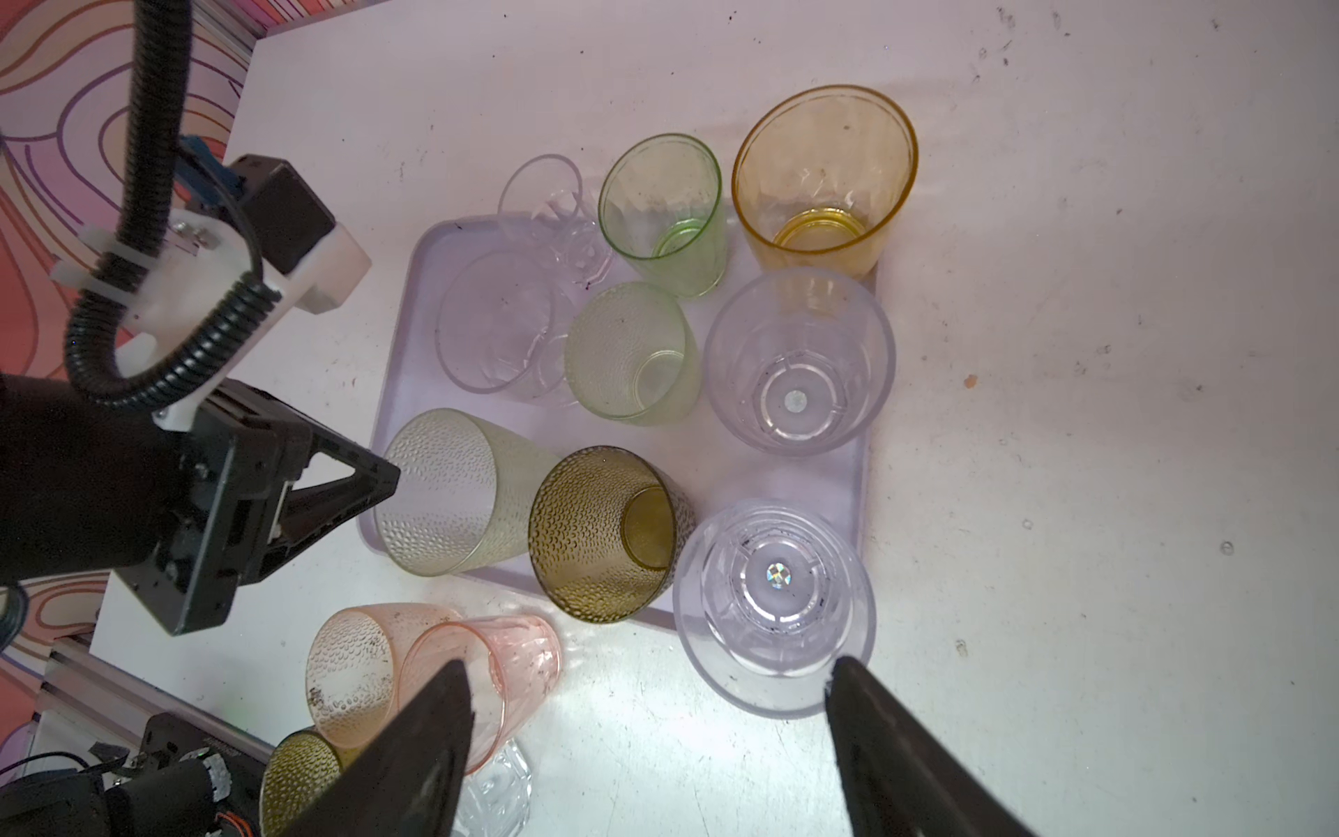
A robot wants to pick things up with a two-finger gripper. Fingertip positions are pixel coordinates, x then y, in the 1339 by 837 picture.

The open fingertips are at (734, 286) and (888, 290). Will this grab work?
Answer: Yes

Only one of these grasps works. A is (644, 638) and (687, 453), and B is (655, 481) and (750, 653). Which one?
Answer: A

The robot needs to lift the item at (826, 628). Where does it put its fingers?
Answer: [[669, 654], [721, 474]]

